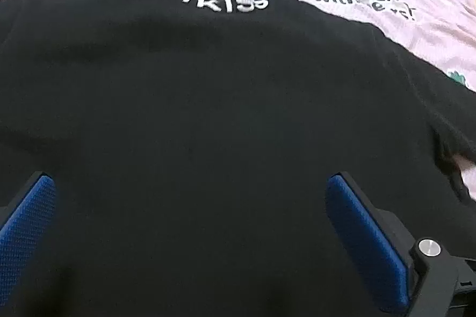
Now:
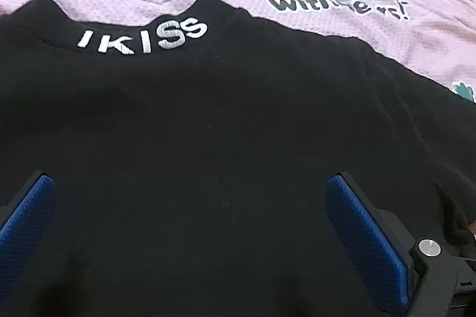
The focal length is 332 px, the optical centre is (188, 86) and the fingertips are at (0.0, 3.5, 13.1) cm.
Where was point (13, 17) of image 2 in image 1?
out of view
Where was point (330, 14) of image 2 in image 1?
[353, 7]
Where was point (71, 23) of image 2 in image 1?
out of view
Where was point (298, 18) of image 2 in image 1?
[330, 7]
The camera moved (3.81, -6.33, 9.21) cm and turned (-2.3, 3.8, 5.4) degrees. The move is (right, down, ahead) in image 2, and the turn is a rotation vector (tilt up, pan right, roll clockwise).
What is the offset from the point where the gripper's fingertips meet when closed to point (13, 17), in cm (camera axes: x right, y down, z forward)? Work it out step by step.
In image 1: out of view, so can't triangulate
Depth: about 19.8 cm
Right of the camera: about -11.8 cm
Down from the camera: about -4.6 cm
From the fingertips = (right, down, depth) - fingertips = (-11.8, -4.6, 19.8) - (0.0, 3.5, 13.1) = (-11.8, -8.1, 6.7) cm
Between the fingers? no
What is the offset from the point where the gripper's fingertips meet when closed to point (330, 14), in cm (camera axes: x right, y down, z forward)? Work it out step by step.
In image 1: (353, 7)
Lens distortion: too large to triangulate
Depth: about 28.9 cm
Right of the camera: about 13.5 cm
Down from the camera: about -6.8 cm
From the fingertips = (right, down, depth) - fingertips = (13.5, -6.8, 28.9) - (0.0, 3.5, 13.1) = (13.5, -10.3, 15.8) cm
Between the fingers? no
